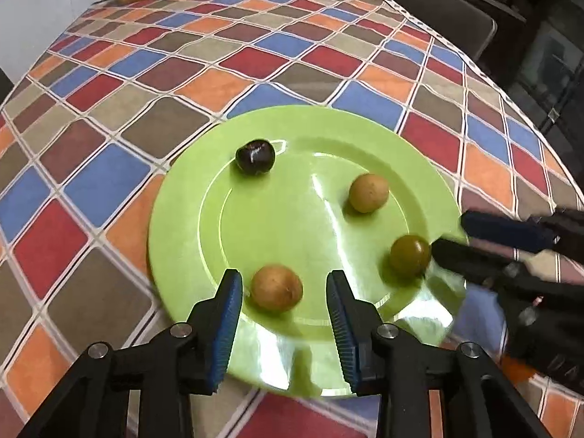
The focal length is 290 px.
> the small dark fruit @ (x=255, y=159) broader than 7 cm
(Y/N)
N.
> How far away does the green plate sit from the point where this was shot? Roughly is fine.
19 cm.
